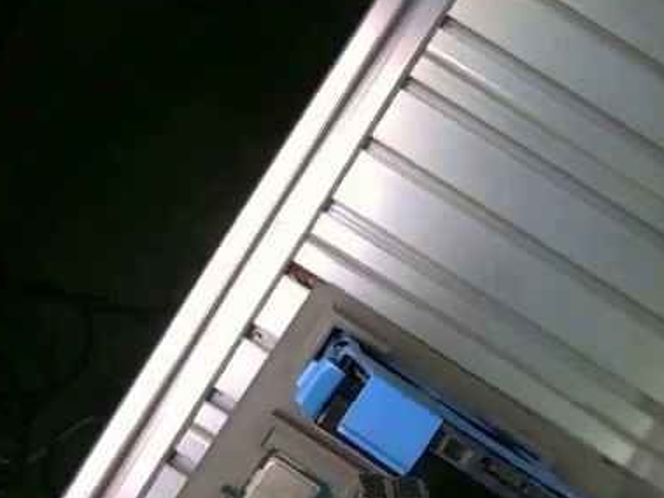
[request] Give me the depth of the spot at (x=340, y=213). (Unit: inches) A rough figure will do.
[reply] 15 in
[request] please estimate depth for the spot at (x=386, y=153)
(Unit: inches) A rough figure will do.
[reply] 15 in
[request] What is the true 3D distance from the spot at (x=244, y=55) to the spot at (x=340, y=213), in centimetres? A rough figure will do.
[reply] 91 cm
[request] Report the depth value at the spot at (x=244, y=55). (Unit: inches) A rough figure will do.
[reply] 48 in
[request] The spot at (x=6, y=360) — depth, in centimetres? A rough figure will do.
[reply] 122 cm
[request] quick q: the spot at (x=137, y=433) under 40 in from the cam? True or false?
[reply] true
